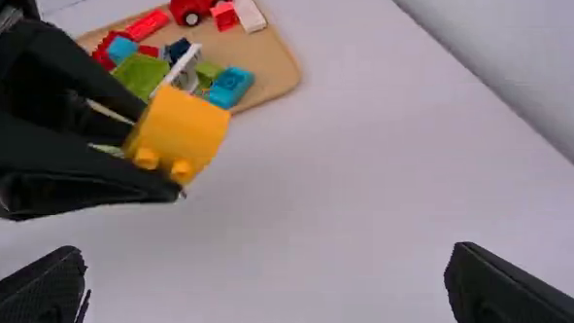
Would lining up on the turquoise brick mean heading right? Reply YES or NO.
NO

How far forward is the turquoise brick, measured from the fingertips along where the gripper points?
37.3 cm

